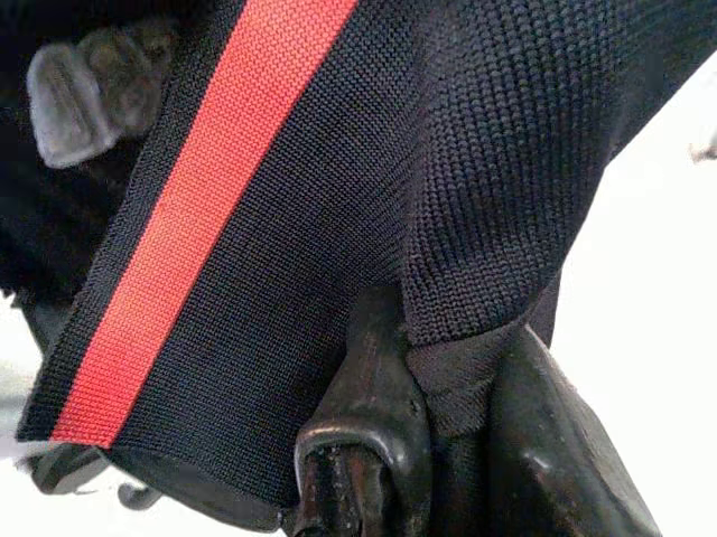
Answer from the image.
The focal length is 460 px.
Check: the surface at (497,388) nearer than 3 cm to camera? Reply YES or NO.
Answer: NO
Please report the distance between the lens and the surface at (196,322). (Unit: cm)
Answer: about 9 cm
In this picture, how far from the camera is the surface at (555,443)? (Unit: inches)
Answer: about 2 in
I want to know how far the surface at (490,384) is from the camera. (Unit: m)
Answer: about 0.06 m
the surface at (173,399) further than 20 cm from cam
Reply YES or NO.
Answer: NO
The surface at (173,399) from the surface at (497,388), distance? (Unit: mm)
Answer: about 69 mm
